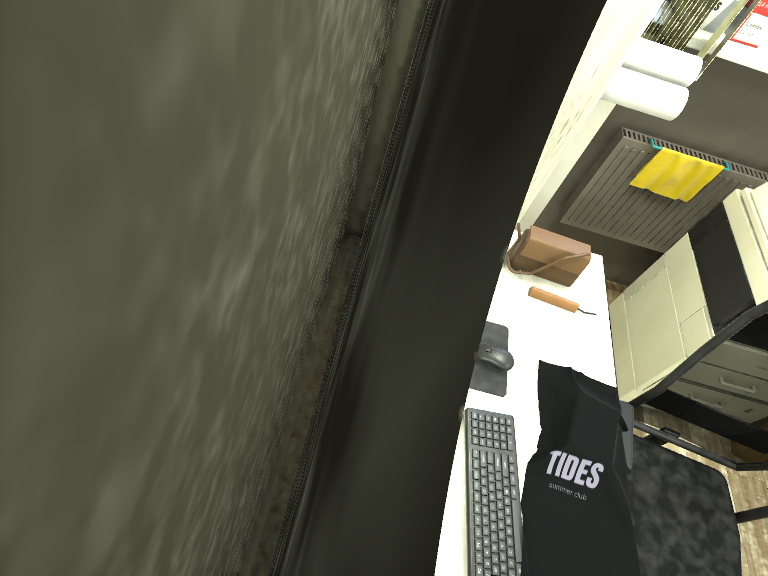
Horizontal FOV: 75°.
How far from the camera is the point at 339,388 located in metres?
0.139

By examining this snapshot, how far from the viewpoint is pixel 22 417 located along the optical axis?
0.156 metres

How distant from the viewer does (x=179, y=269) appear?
26.1 centimetres

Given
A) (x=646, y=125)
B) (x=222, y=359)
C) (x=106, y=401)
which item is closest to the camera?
(x=106, y=401)

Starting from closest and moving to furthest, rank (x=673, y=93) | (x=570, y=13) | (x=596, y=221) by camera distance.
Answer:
(x=570, y=13)
(x=673, y=93)
(x=596, y=221)

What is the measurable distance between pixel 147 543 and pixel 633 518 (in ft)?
5.072

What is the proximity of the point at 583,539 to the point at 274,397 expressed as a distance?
2.640 ft

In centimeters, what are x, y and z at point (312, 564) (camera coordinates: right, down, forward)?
(-1.0, 3.7, 6.7)

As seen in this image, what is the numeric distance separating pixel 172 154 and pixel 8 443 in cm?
12.3

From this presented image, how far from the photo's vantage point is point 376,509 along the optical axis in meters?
0.032

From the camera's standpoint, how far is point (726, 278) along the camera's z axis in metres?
1.828

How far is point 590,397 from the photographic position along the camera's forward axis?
1.359 metres

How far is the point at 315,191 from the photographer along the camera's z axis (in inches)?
30.49

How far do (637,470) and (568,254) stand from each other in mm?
723

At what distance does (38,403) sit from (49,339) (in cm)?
2.3

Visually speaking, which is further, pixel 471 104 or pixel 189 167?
pixel 189 167

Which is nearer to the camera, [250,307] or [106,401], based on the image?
[106,401]

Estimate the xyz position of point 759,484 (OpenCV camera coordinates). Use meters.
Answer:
(1.689, 0.884, 2.252)

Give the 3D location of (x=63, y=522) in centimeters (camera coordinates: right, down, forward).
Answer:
(-13.3, 9.7, 20.7)

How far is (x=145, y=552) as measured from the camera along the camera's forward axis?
0.354m

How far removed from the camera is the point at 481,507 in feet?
3.805

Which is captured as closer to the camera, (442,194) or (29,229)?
(442,194)

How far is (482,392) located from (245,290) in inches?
40.33
